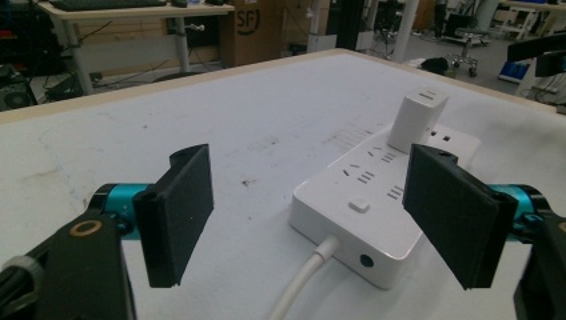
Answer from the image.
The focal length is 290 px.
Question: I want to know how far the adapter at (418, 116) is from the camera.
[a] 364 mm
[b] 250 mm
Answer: [b] 250 mm

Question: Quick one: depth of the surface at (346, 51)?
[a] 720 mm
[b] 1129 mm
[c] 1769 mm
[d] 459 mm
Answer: [a] 720 mm

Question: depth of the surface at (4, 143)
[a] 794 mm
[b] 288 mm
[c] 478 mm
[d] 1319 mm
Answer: [b] 288 mm

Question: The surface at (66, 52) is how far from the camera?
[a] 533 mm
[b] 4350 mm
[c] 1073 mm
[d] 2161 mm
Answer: [d] 2161 mm

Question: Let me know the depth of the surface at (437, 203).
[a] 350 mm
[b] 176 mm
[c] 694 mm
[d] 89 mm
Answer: [d] 89 mm

